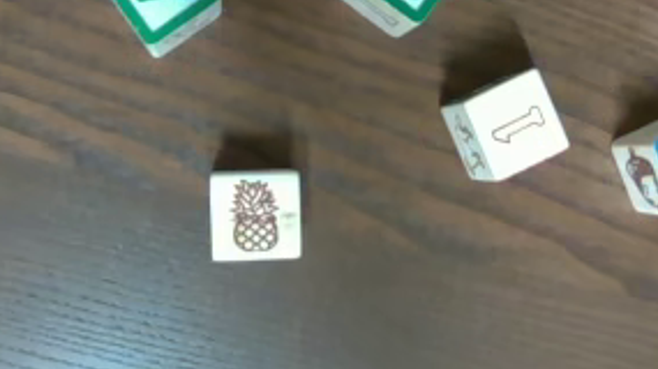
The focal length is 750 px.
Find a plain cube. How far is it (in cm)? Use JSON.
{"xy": [504, 123], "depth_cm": 25.7}
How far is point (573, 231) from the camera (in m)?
0.29
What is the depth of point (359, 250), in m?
0.29
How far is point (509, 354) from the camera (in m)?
0.29
